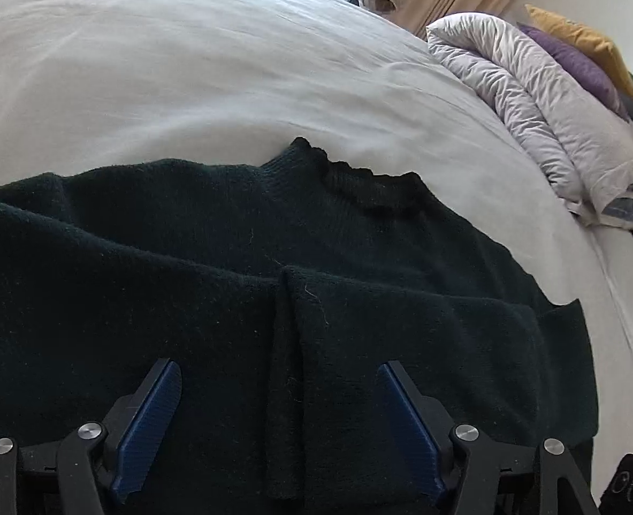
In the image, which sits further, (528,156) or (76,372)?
(528,156)

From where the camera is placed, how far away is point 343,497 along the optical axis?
11.4 centimetres

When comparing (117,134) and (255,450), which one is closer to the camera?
(255,450)

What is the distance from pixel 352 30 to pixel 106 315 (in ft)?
2.605

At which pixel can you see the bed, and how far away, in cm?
(180, 51), 28.8 cm

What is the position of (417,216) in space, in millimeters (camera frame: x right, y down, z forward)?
(80, -33, 255)

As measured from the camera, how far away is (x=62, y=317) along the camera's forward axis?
104 millimetres

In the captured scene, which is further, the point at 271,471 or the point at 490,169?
the point at 490,169

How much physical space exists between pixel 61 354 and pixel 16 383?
25 mm

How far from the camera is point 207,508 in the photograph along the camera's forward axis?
94 millimetres

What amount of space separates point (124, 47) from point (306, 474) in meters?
0.396

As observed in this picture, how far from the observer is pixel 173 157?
19.8 centimetres

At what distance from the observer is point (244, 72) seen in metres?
0.306

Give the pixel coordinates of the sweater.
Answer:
(127, 308)

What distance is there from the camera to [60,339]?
101 mm

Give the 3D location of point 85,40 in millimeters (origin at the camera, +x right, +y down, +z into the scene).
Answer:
(-242, -249, 241)

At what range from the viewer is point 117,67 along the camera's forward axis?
9.18 inches

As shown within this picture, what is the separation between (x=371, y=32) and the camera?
0.741 metres

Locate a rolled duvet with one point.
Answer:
(545,110)

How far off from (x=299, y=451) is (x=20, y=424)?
11.4 centimetres
